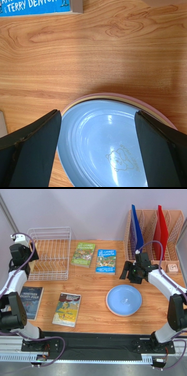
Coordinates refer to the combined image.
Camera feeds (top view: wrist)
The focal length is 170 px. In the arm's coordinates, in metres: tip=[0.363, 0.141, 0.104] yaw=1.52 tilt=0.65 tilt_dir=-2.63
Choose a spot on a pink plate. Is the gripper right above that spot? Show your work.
Pink plate: at (111, 94)
Where the gripper would land: (116, 90)
Gap right in the image ≈ -0.006 m
Gap up in the image ≈ -0.004 m
Image right, in the arm's axes = (cos(yaw), sin(yaw)) = (cos(1.52), sin(1.52)) = (0.051, 0.999)
Image up, in the arm's axes = (-sin(yaw), cos(yaw)) = (-0.999, 0.051)
Move = gap right · image right + gap up · image up = -0.006 · (0.051, 0.999) + (-0.004) · (-0.999, 0.051) = (0.004, -0.006) m
Target = tip + move = (0.363, 0.141) + (0.004, -0.006) = (0.367, 0.135) m
Distance to move = √(0.004² + (-0.006)²) = 0.007 m
Lined up (within 0.02 m)? 0.007 < 0.02, so yes
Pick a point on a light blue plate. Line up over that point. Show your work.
Light blue plate: at (101, 136)
Where the gripper would land: (116, 90)
Gap right in the image ≈ -0.023 m
Gap up in the image ≈ -0.074 m
Image right, in the arm's axes = (cos(yaw), sin(yaw)) = (cos(1.52), sin(1.52)) = (0.051, 0.999)
Image up, in the arm's axes = (-sin(yaw), cos(yaw)) = (-0.999, 0.051)
Move = gap right · image right + gap up · image up = -0.023 · (0.051, 0.999) + (-0.074) · (-0.999, 0.051) = (0.073, -0.027) m
Target = tip + move = (0.363, 0.141) + (0.073, -0.027) = (0.436, 0.114) m
Distance to move = √(0.073² + (-0.027)²) = 0.078 m
Lined up before moving (within 0.02 m)? 0.078 ≥ 0.02, so no
